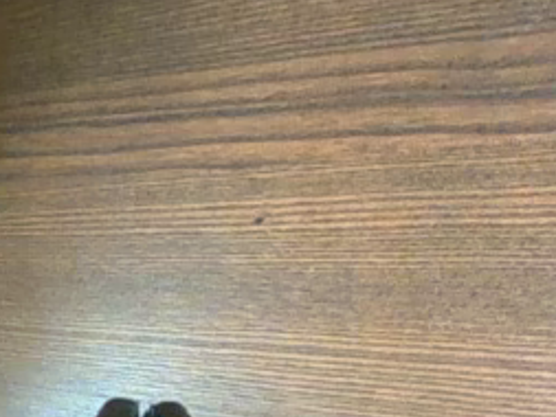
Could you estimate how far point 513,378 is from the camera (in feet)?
0.787

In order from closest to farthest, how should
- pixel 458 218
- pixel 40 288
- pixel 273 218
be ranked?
pixel 458 218 → pixel 273 218 → pixel 40 288

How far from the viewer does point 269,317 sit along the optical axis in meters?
0.267

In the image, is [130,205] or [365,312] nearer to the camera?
[365,312]

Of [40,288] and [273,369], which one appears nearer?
[273,369]

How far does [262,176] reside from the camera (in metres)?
0.261

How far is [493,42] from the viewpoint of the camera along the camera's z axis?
22.8 centimetres

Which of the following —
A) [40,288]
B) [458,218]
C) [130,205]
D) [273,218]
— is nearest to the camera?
[458,218]

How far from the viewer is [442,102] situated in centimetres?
23.6

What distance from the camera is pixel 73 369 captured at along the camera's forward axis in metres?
0.304

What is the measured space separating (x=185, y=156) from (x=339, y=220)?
6.3 centimetres

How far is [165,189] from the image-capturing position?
0.276m

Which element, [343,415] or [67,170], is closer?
[343,415]

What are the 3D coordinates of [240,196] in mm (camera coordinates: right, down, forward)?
(-15, -5, 264)

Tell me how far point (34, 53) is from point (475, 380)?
0.209 meters

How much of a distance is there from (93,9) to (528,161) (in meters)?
0.168

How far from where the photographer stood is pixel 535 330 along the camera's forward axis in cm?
23.5

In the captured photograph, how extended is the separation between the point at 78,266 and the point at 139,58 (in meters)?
0.092

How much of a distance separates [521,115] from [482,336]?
7.0 centimetres

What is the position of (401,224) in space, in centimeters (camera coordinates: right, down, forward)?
(3.9, 0.5, 24.5)

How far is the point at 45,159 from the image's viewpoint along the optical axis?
0.295m

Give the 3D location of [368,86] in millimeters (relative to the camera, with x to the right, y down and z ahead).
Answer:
(28, -40, 243)

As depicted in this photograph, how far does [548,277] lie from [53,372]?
0.659 feet
